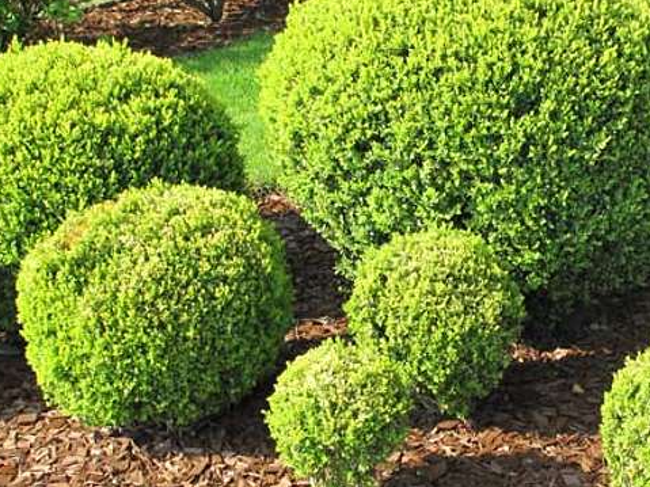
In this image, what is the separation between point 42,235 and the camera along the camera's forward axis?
5.92m

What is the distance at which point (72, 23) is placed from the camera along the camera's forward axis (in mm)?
10762

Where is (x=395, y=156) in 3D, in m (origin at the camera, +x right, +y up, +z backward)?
(0.30, 0.37, -5.40)

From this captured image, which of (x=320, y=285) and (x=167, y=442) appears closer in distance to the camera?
(x=167, y=442)

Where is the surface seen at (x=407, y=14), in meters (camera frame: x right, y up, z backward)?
(0.35, 0.97, -5.44)

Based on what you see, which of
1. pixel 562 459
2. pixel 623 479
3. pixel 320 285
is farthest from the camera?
pixel 320 285

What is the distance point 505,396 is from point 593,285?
2.08 ft

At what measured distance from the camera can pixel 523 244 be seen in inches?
210

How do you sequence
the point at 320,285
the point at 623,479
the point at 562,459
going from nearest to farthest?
the point at 623,479
the point at 562,459
the point at 320,285

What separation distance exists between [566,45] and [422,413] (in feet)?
5.49

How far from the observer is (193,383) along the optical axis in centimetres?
519

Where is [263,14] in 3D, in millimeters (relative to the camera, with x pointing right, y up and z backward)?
(-509, 1987, -11421)

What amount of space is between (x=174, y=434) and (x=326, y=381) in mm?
1124

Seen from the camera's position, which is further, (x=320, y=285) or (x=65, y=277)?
(x=320, y=285)

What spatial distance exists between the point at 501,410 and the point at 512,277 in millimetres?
577

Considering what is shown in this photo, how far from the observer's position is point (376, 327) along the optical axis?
5.12m

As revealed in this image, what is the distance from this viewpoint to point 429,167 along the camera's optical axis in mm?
5347

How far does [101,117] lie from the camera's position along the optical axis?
602 cm

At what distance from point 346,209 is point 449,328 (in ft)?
3.26

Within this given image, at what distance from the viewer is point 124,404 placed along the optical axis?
5.20m

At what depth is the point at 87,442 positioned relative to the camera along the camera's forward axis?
5.59m

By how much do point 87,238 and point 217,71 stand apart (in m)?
4.82

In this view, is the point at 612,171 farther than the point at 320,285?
No
